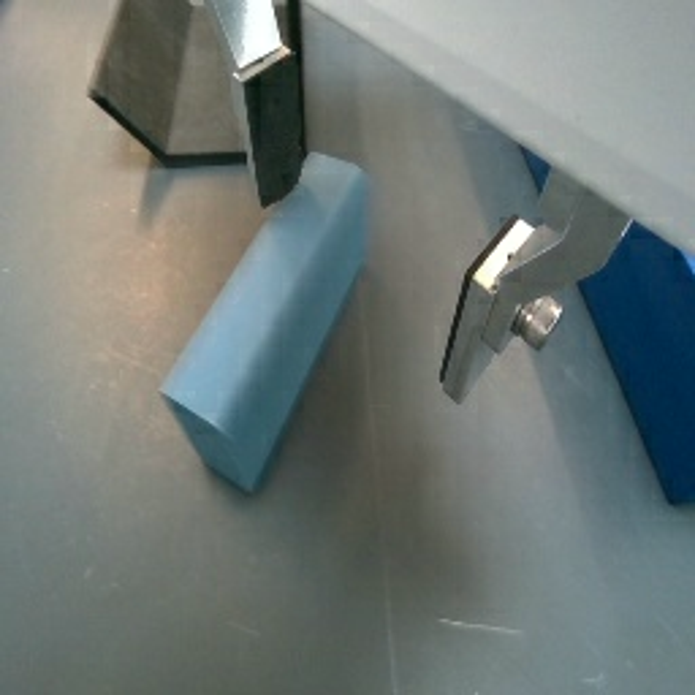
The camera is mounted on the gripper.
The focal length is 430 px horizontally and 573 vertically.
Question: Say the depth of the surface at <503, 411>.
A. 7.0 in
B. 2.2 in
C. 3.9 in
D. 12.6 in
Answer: A

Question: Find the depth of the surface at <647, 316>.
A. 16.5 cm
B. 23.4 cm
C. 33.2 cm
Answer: A

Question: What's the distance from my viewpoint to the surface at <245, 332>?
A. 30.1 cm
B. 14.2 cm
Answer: B

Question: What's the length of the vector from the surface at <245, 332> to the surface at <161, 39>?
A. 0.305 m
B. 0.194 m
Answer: B

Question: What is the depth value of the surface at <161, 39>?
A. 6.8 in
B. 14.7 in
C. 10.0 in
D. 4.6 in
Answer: C

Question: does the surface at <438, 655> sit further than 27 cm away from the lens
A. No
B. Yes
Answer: A

